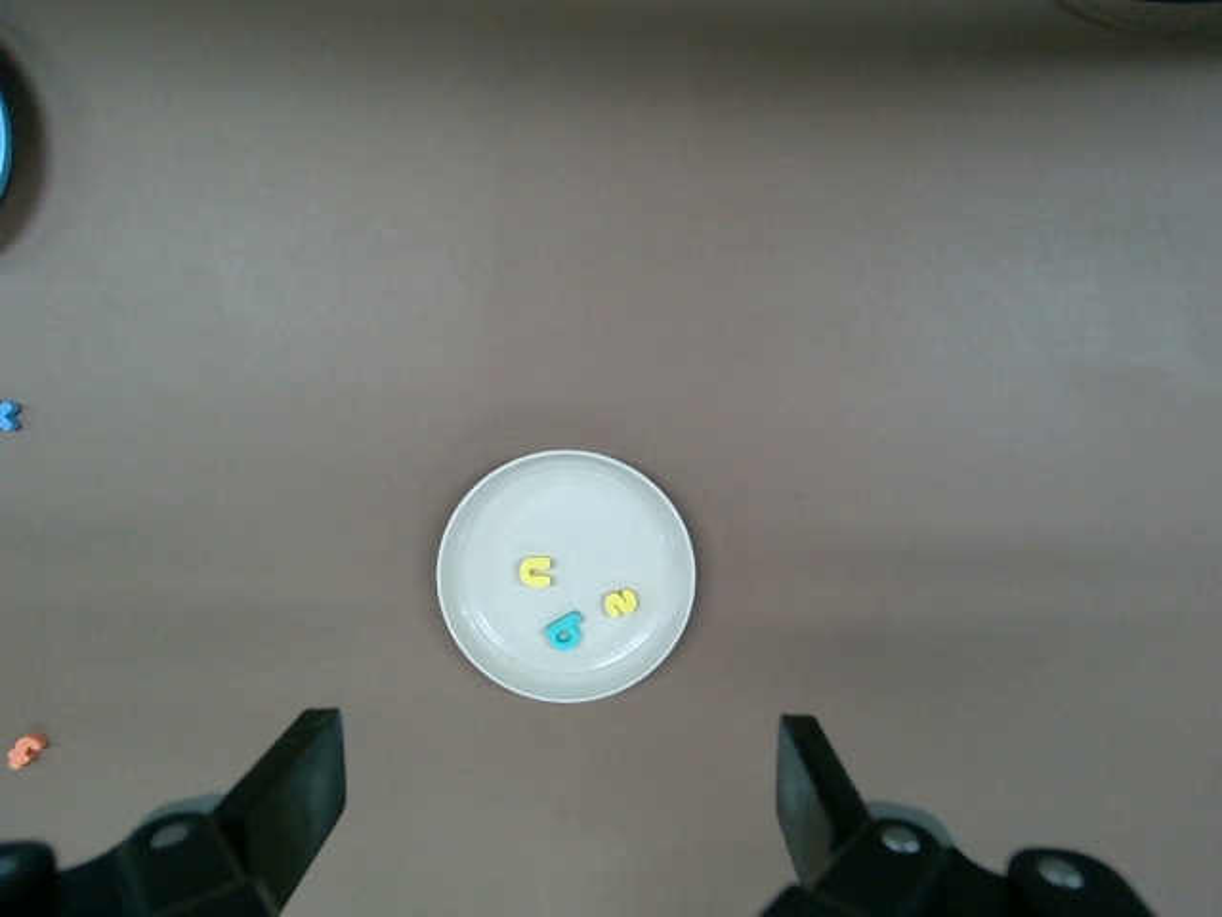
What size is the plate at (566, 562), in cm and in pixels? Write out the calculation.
Actual size: about 19.7 cm
Edge pixels: (438, 576), (694, 576)
Size in pixels = 694 - 438 = 256 px
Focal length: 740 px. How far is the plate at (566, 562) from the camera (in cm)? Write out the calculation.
Depth = focal length * actual size / size in pixels = 740 * 19.7 / 256 = 56.9 cm
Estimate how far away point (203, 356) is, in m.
0.57
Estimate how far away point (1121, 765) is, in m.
0.60
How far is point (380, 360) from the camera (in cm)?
57.1
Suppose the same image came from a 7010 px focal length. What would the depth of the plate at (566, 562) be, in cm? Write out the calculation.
Depth = focal length * actual size / size in pixels = 7010 * 19.7 / 256 = 539.4 cm
